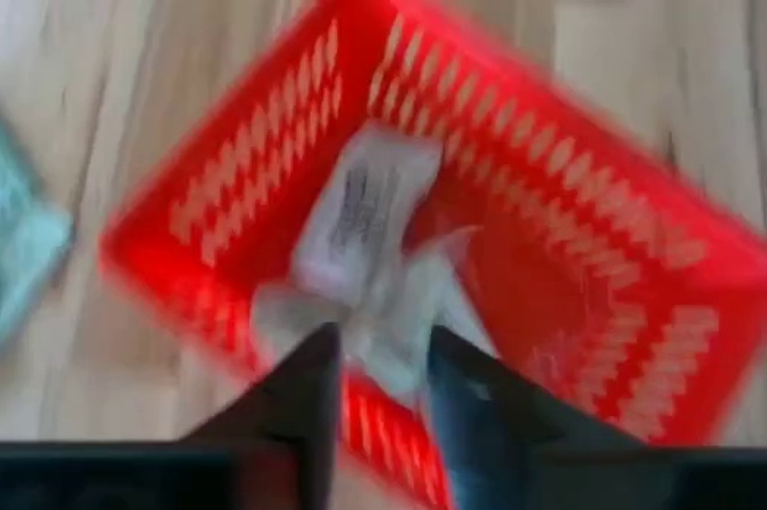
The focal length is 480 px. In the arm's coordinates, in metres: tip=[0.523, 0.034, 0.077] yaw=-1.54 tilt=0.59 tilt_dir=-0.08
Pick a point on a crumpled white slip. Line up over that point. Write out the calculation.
Crumpled white slip: at (373, 251)
Spot straight below the gripper: (365, 361)
Error right in the picture ≈ 0.003 m
Error up in the picture ≈ 0.039 m
Picture right, in the arm's axes = (cos(yaw), sin(yaw)) = (cos(-1.54), sin(-1.54)) = (0.031, -1.000)
Picture up, in the arm's axes = (-sin(yaw), cos(yaw)) = (1.000, 0.031)
Move = error right × picture right + error up × picture up = 0.003 × (0.031, -1.000) + 0.039 × (1.000, 0.031) = (0.039, -0.002) m
Goal = tip + move = (0.523, 0.034) + (0.039, -0.002) = (0.562, 0.032) m
Length of the move = √(0.039² + (-0.002)²) = 0.039 m
Lined up before the move (within 0.02 m)? 0.039 ≥ 0.02, so no
